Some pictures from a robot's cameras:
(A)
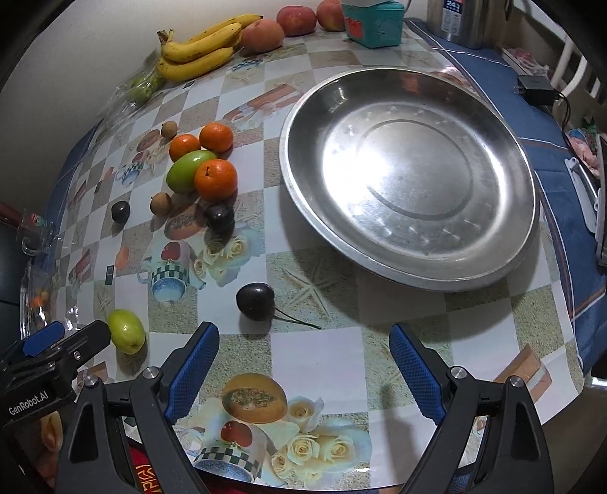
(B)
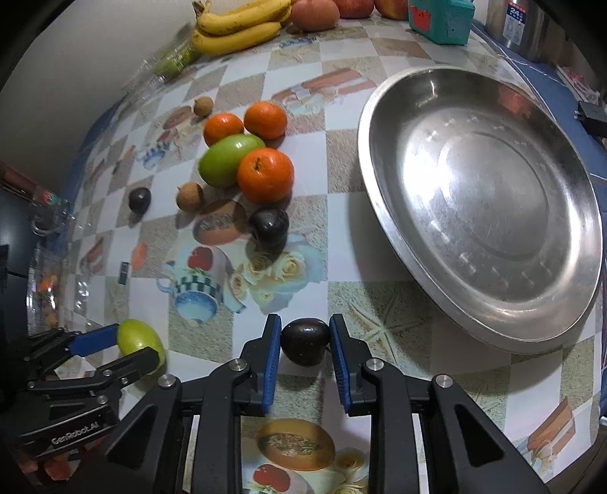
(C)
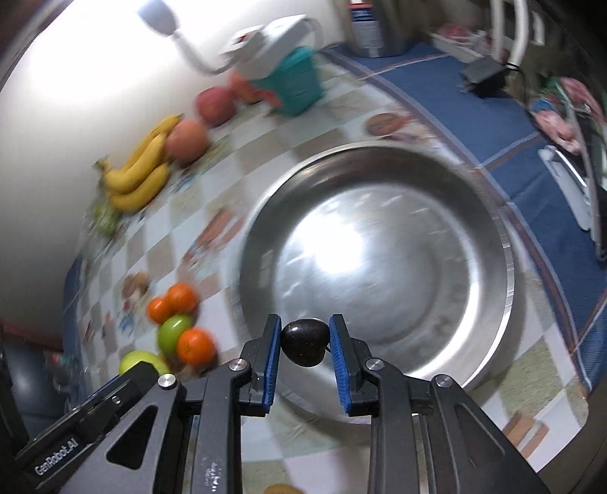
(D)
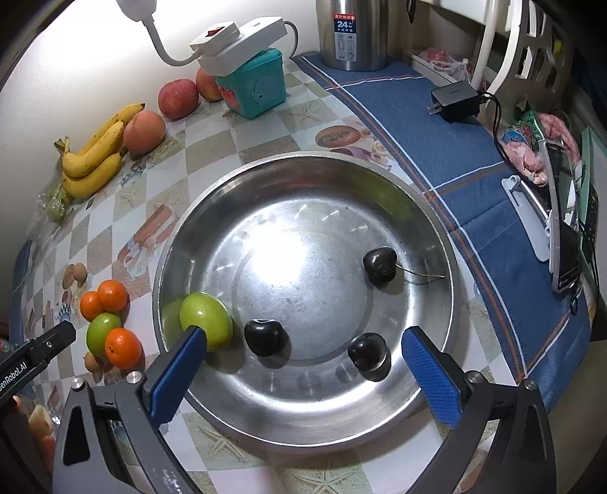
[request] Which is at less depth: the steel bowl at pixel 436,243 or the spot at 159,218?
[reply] the steel bowl at pixel 436,243
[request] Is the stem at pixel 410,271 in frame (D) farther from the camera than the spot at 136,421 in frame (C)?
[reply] yes
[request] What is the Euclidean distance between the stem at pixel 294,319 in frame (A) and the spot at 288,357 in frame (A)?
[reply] 1.1 in
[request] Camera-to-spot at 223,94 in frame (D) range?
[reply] 9.9 in
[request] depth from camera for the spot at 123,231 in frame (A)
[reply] 9.1 in
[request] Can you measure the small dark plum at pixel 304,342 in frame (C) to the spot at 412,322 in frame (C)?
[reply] 4.1 in
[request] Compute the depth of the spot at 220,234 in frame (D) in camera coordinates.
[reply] 8.1 in
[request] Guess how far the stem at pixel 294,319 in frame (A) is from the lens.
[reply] 6.5 in
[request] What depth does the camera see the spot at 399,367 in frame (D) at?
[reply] 5.8 in
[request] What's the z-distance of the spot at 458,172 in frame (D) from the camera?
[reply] 8.1 in
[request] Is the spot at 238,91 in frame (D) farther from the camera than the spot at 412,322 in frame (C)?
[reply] yes
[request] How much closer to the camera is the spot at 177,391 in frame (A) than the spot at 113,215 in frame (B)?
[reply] 6.7 in
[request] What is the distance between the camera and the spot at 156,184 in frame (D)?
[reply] 9.8 in
